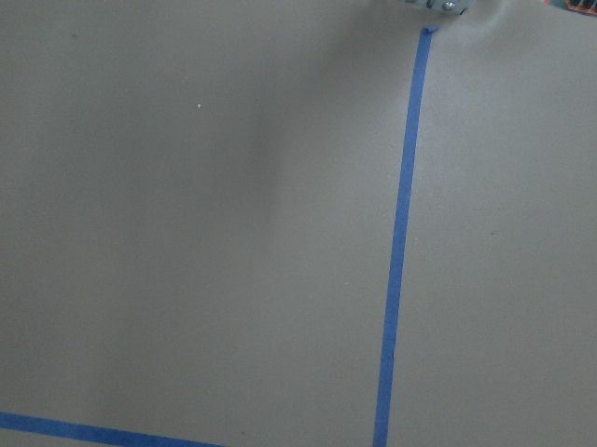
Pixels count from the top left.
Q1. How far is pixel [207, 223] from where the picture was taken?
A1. Roughly 32.5cm from the viewpoint.

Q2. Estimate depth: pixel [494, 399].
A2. Somewhere near 32.0cm.

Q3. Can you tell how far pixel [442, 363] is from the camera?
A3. Pixel [442, 363] sits about 32.1cm away.

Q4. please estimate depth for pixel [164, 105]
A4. Estimated at 33.8cm.

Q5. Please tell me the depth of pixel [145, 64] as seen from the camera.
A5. 34.3cm or so.

